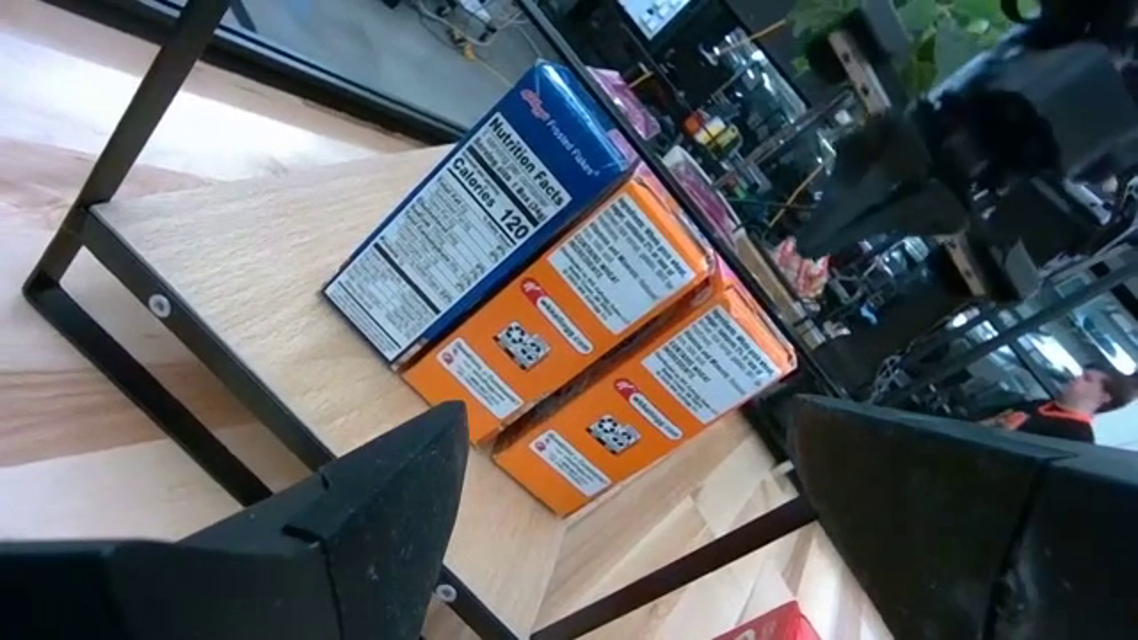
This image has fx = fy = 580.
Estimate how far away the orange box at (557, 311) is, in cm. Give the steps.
Actual span ~ 4.0 cm
Endpoints: (522, 270), (597, 358)
Span in the image = sqrt((597 - 522)**2 + (358 - 270)**2) = 116 px
Distance = focal length * actual span / span in the image = 580 * 4.0 / 116 = 20.0 cm
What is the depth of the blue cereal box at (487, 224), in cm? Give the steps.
Actual span ~ 4.1 cm
Endpoints: (434, 171), (525, 261)
Span in the image = sqrt((525 - 434)**2 + (261 - 171)**2) = 128 px
Distance = focal length * actual span / span in the image = 580 * 4.1 / 128 = 18.6 cm
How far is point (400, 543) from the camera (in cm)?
7.8
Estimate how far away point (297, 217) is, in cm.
23.5
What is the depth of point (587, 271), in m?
0.188
